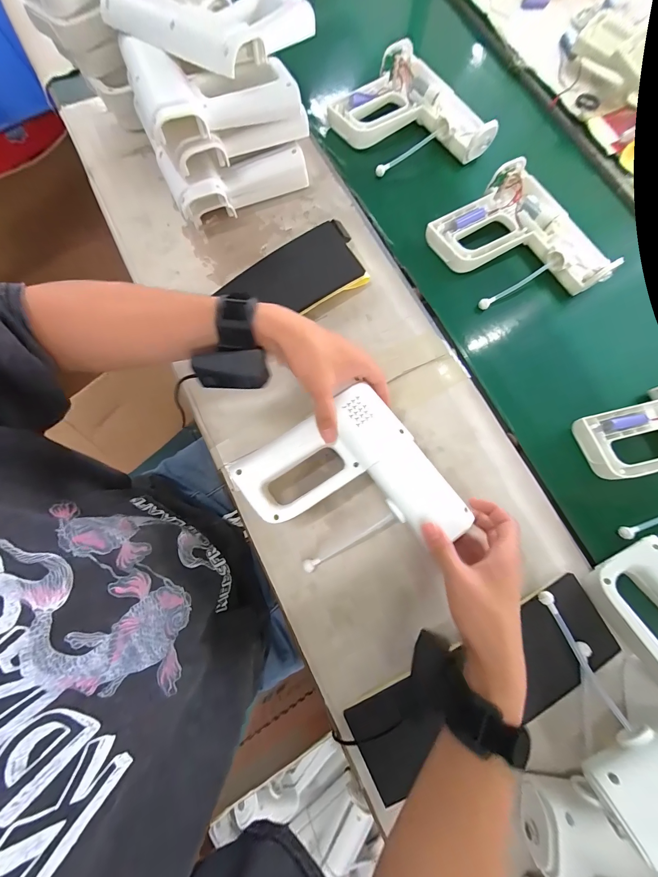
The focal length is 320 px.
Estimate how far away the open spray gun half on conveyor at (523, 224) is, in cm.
45.9
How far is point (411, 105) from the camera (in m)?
0.487
